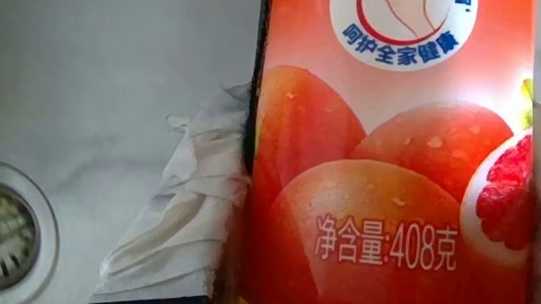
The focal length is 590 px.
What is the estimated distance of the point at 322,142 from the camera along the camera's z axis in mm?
99

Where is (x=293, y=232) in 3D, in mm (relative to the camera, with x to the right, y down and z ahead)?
(4, 14, 100)

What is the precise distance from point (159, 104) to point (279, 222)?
339 millimetres

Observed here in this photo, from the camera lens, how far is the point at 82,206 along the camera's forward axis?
44.2 centimetres

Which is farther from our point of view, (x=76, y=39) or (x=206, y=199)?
(x=76, y=39)

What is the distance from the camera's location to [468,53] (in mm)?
96

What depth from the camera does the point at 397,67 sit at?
0.096 m

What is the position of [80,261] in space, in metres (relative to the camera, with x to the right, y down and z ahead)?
(-0.139, 0.080, 0.444)

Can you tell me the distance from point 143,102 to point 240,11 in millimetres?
97

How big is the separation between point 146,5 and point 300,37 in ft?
1.121

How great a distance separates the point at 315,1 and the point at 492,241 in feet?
0.169

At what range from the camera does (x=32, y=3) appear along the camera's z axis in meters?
0.439

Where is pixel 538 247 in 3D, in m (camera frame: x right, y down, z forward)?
(0.048, 0.017, 0.100)

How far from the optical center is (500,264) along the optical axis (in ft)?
0.318

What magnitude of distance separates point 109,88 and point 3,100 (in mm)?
82

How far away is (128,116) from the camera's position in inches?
17.05

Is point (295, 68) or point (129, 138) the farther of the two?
point (129, 138)

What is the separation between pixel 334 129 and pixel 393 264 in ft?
0.080

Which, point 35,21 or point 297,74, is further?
point 35,21

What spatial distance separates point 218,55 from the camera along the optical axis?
0.418 m

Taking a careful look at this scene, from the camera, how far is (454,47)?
96mm
